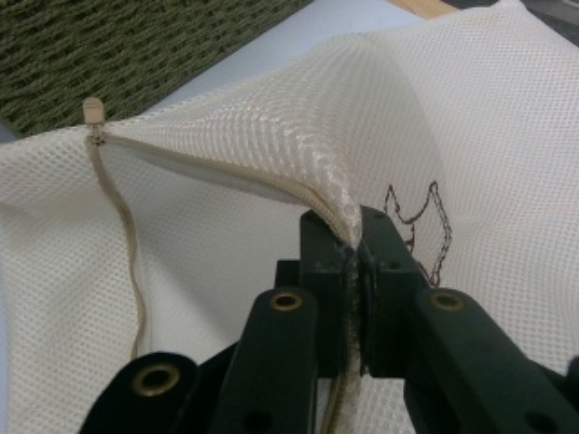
What's the distance to pixel (x=207, y=248) from the camera position in m? No need to be exact.
0.24
What's the distance to pixel (x=541, y=150) from the camera position in m? No need to be exact.
0.27
What's the distance to pixel (x=268, y=299) from the camera position in m? No need to be exact.
0.07
What's the distance to pixel (x=252, y=71) from the camera position in m? No need to be exact.
0.37
What's the distance to pixel (x=35, y=89) from the camera position in m? No need to be exact.
0.29
What's the distance to pixel (x=239, y=167) from the camera position in m? No need to be exact.
0.13
